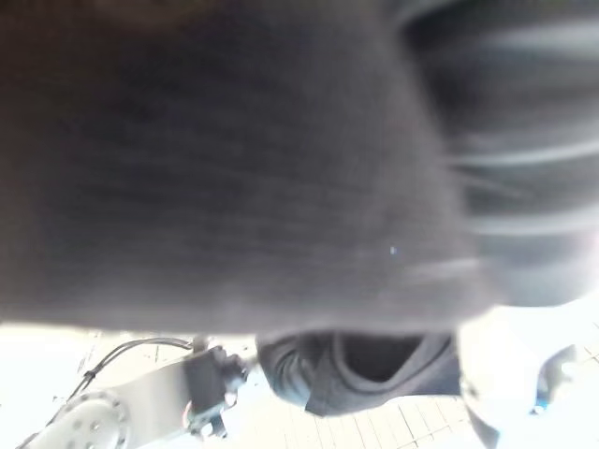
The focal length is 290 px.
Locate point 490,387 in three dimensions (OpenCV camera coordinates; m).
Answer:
(0.101, 0.080, 0.161)

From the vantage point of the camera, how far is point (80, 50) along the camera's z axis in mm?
66

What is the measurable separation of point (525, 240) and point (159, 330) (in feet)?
0.450

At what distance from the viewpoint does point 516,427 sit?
156mm

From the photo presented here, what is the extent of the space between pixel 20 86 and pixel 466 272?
0.134 m

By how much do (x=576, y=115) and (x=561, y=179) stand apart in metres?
0.020

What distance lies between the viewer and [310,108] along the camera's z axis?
88 mm

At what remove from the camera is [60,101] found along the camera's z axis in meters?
0.069

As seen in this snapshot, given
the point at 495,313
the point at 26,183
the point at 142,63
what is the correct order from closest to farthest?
the point at 142,63 → the point at 26,183 → the point at 495,313

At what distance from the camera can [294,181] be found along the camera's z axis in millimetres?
92

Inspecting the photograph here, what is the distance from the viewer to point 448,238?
0.094 meters

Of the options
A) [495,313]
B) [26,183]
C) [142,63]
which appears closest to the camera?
[142,63]

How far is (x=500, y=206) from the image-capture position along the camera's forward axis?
91 mm

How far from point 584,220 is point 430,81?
0.059 metres

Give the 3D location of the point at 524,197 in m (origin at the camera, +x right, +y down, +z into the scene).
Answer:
(0.066, -0.013, 0.089)

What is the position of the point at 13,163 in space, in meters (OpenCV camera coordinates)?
(-0.082, -0.022, 0.082)

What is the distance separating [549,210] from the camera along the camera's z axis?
0.086 meters

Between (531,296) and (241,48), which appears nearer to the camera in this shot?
(241,48)

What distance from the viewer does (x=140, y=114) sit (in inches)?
3.17

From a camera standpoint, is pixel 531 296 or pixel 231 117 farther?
pixel 531 296

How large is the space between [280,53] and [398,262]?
0.076m

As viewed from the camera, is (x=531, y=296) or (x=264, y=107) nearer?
(x=264, y=107)
